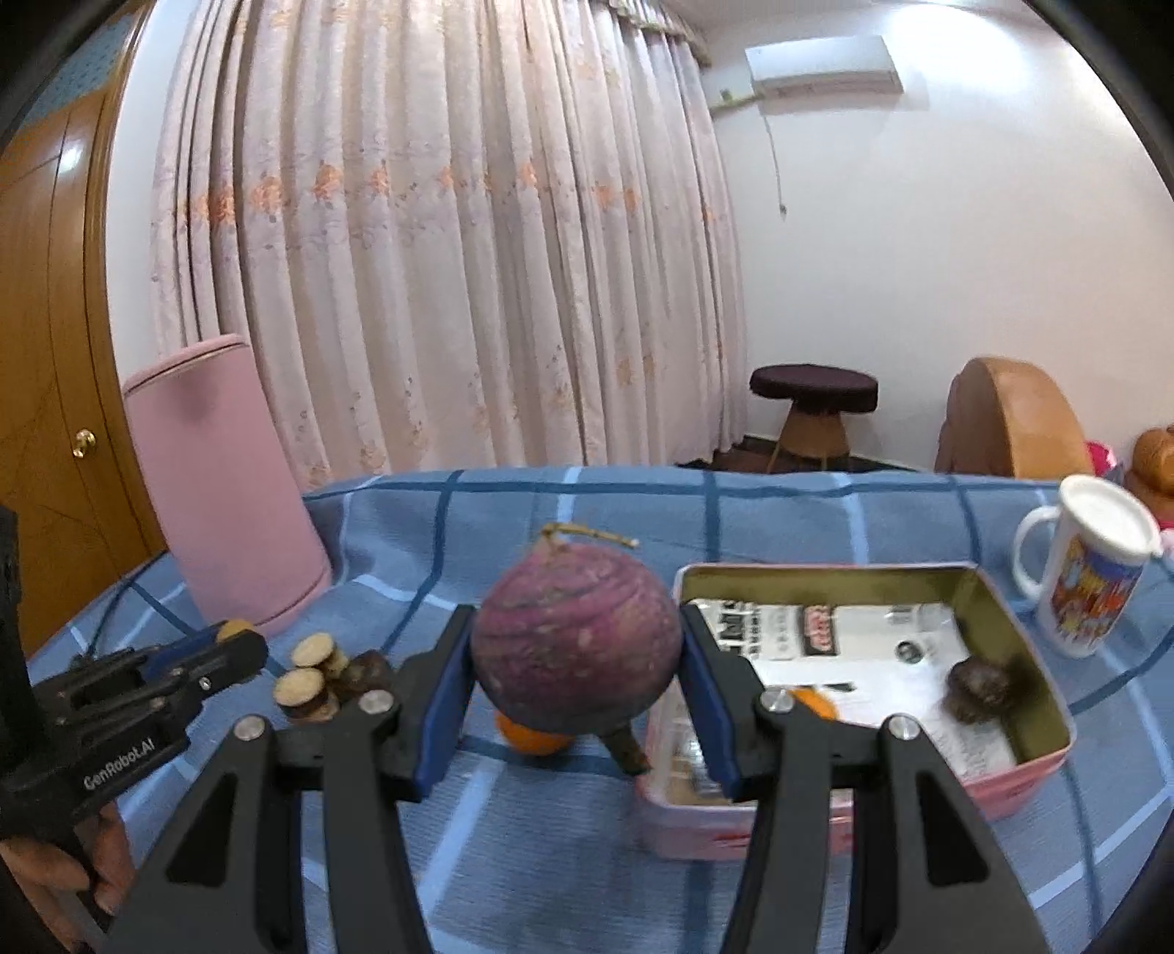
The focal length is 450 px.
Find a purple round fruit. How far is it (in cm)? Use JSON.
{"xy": [577, 646], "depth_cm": 8.6}
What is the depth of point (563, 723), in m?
0.089
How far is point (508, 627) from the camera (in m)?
0.091
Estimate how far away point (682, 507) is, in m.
0.307
